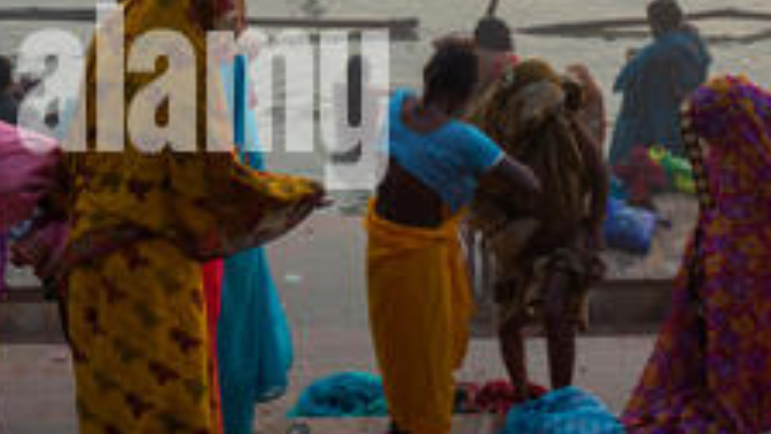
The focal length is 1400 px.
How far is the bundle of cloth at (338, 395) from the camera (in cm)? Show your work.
Edge pixels: (290, 407), (386, 405)
Real size ≈ 35.2 cm
Size in pixels = √((386 − 290)² + (407 − 405)²) = 96 px
Depth = focal length × real size / size in pixels = 1400 × 35.2 / 96 = 513.3 cm
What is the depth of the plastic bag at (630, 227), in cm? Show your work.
Edge pixels: (604, 220), (655, 237)
Real size ≈ 24.5 cm
Size in pixels = √((655 − 604)² + (237 − 220)²) = 54 px
Depth = focal length × real size / size in pixels = 1400 × 24.5 / 54 = 635.2 cm
